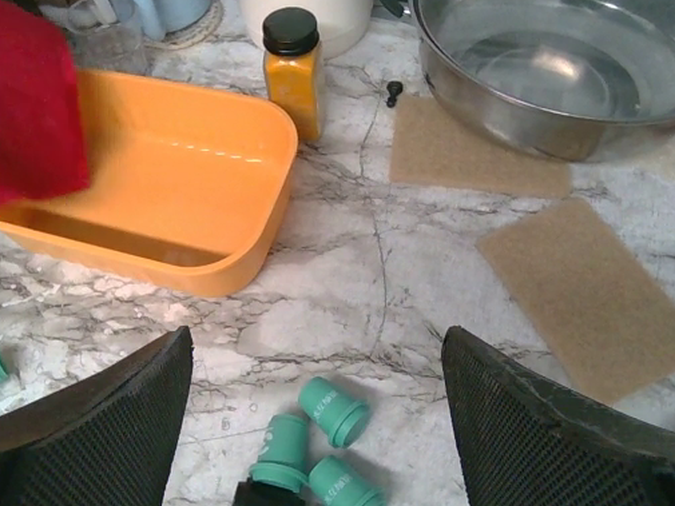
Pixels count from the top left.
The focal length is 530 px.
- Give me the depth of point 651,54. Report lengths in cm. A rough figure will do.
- Point 651,54 is at a depth of 50 centimeters.
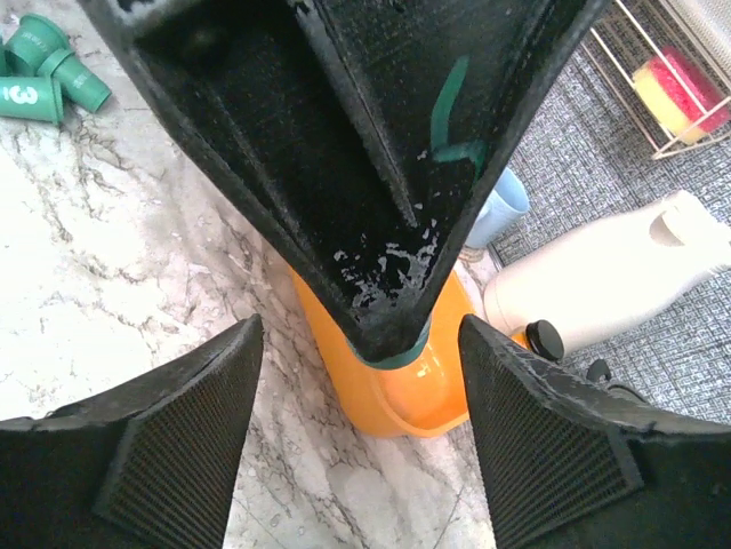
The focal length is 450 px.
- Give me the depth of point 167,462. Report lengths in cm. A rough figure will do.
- Point 167,462 is at a depth of 8 centimeters.
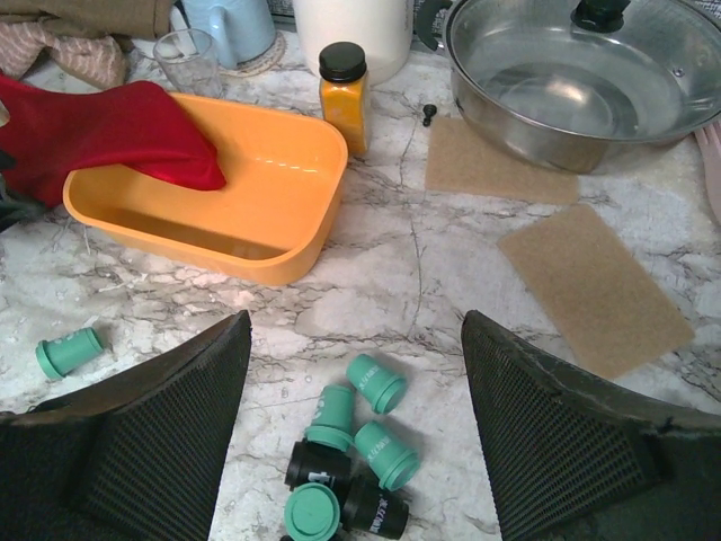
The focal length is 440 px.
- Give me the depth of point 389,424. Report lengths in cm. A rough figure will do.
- Point 389,424 is at a depth of 35 centimeters.
